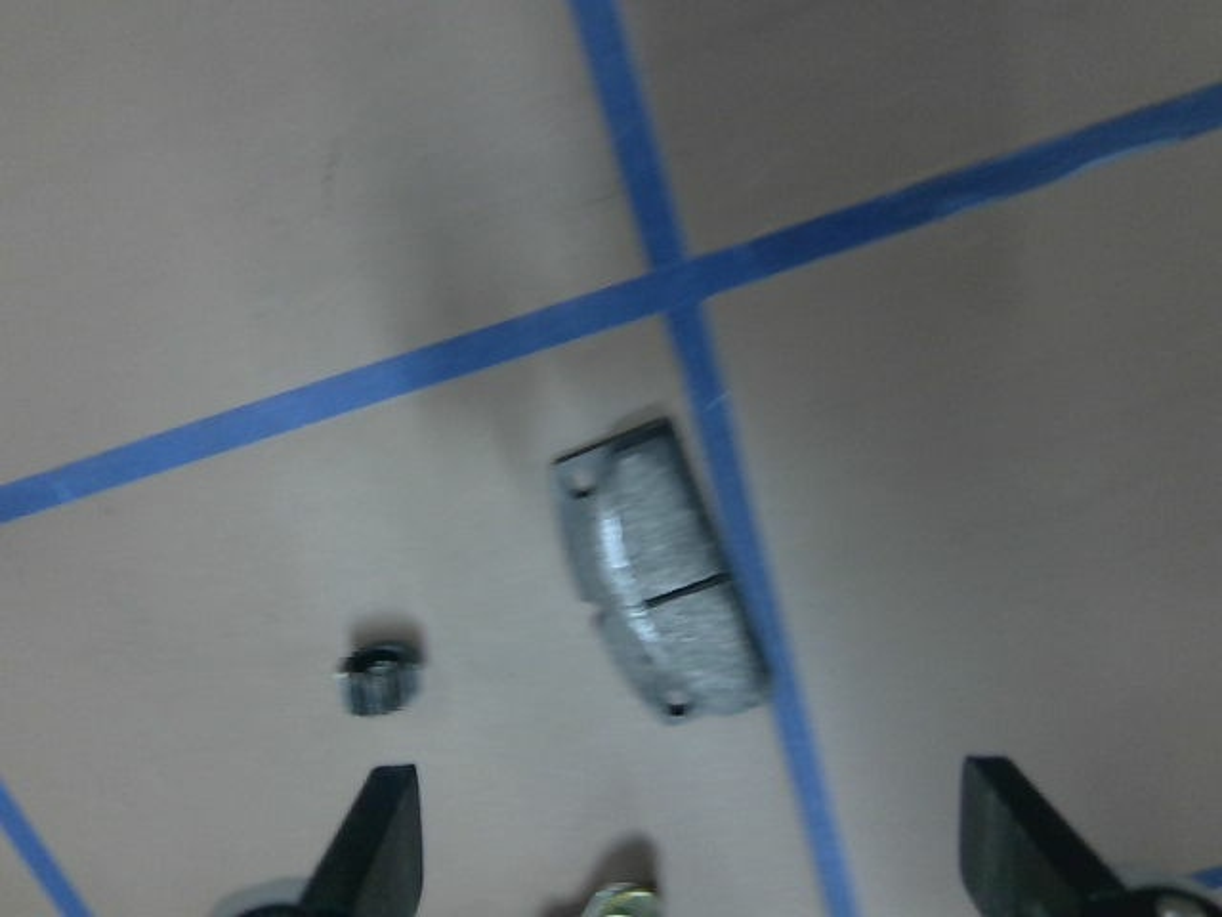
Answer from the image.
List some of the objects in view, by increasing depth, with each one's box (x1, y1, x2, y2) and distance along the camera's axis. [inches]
- gray metal brake pad: [552, 420, 768, 722], 9.2 in
- small black metal nut: [336, 642, 420, 716], 9.6 in

